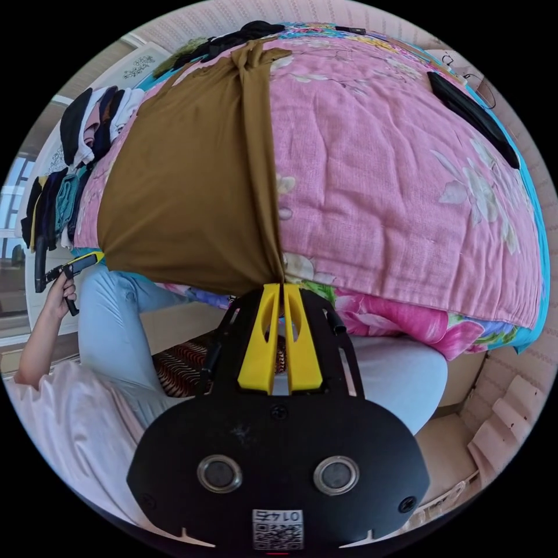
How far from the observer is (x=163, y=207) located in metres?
0.157

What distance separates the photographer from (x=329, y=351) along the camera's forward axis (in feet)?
0.227

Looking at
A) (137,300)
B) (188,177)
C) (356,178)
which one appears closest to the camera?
(356,178)

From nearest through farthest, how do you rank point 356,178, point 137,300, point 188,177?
1. point 356,178
2. point 188,177
3. point 137,300

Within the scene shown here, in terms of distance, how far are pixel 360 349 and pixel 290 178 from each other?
211mm

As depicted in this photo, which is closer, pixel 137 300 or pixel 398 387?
pixel 398 387

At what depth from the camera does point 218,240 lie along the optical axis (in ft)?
0.514

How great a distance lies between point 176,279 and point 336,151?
0.806 feet

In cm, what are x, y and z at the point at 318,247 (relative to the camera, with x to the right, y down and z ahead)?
(3.3, -3.2, 13.7)

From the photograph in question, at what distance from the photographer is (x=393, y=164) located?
0.106m

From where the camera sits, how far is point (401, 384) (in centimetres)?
12.4

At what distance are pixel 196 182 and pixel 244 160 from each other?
0.197 feet

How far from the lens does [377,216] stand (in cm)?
11.7

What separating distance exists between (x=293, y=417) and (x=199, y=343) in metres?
0.527

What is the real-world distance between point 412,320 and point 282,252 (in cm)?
14.9

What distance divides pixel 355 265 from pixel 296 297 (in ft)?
0.232

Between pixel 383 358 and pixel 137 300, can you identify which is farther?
pixel 137 300

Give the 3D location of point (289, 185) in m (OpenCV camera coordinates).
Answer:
(0.008, -0.089, 0.130)

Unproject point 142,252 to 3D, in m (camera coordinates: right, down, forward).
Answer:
(-0.205, -0.047, 0.187)

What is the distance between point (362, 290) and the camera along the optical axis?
0.140m

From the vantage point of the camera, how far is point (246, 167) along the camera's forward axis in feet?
0.442

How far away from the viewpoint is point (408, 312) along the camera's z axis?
0.130 m

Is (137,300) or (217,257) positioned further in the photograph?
(137,300)
